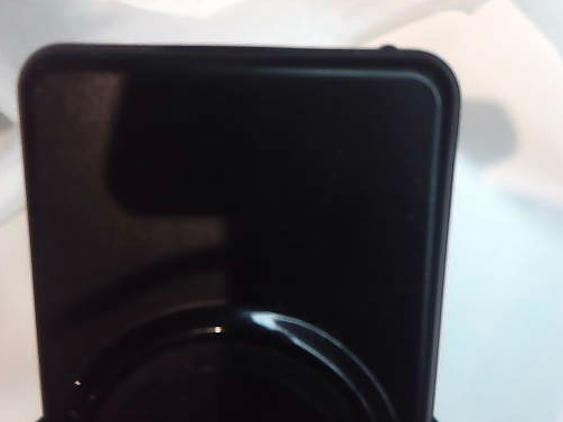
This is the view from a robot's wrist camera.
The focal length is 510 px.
(1) How far away does point 26,77 sit from the point where this was shot (inches)?
Solution: Estimated at 3.1 inches.
(2) How far away does point 34,419 sit from the point where this was shot (inches)?
Solution: Estimated at 9.4 inches.
(3) How far away does the power bank at 233,222 sit from the point where this was shot (inches)?
Solution: Estimated at 3.1 inches.
(4) How far away does point 476,262 sit from the point where this was shot (inches)?
Solution: Estimated at 8.3 inches.
